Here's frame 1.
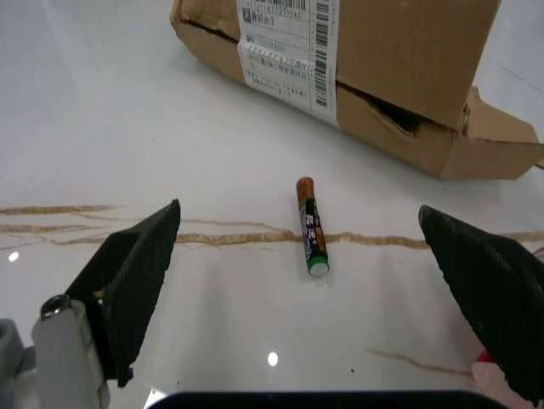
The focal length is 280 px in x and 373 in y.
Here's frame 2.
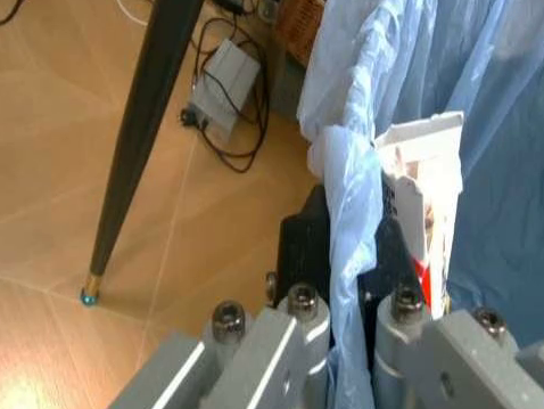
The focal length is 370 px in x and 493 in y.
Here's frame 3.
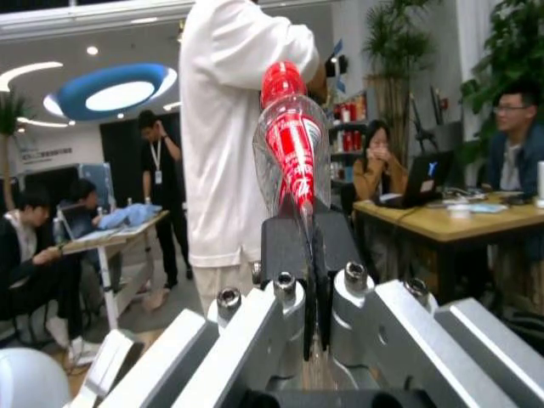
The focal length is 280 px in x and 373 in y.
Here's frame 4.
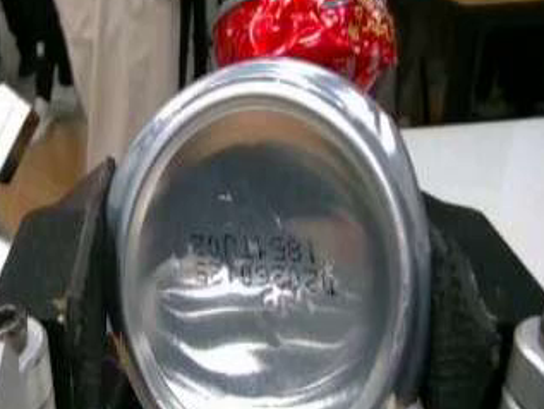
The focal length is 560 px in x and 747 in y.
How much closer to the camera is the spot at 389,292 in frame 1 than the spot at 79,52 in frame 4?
104.3 cm.
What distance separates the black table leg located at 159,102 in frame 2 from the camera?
47.7 cm.
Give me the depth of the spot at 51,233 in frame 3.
215.6 cm.
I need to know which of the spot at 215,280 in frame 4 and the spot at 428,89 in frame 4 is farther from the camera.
The spot at 428,89 in frame 4.
